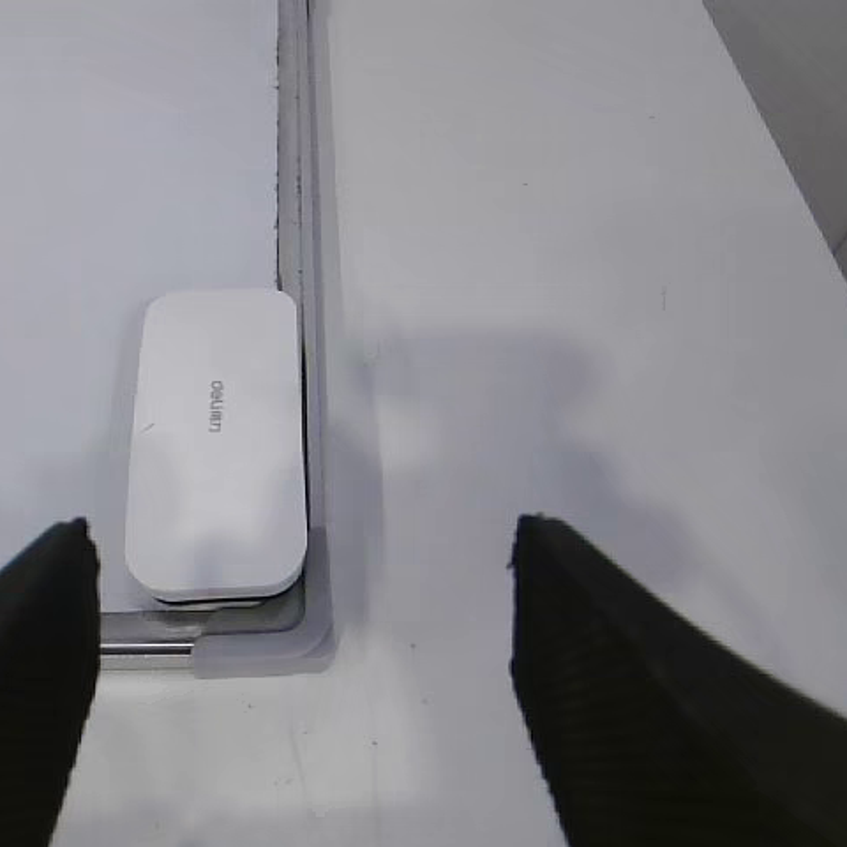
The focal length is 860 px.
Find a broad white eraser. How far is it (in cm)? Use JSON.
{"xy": [219, 484], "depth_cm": 29.5}
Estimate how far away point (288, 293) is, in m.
0.389
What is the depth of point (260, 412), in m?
0.312
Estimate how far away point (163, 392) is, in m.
0.318
